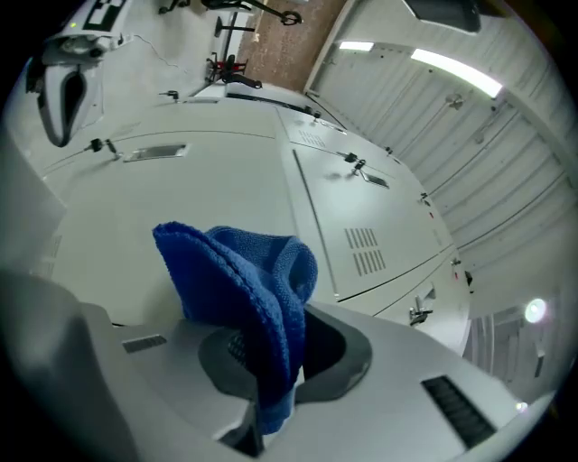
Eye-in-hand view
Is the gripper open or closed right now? Closed on something
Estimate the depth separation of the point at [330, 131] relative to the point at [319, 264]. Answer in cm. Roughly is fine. Close to 25 cm.
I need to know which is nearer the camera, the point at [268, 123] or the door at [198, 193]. That would be the door at [198, 193].
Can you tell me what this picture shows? A wide-angle, tilted view from a gripper holding a blue cloth in front of pale panels with vents and handles, in a room with bright ceiling lights.
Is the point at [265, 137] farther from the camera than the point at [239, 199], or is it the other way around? the point at [265, 137]
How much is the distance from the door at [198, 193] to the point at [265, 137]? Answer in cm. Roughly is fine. 18 cm or so.
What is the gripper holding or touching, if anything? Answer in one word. Cloth
